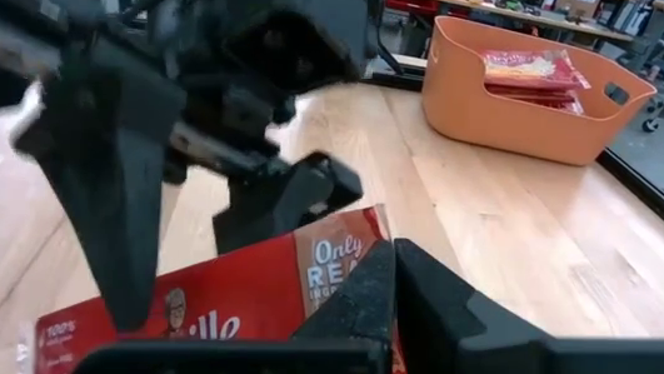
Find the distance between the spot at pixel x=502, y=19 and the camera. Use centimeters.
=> Around 281 cm.
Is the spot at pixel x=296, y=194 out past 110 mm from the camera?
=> Yes.
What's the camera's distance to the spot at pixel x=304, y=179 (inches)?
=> Around 7 in.
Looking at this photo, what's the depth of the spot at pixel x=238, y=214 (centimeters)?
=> Around 18 cm.
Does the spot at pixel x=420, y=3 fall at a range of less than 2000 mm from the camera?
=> No.
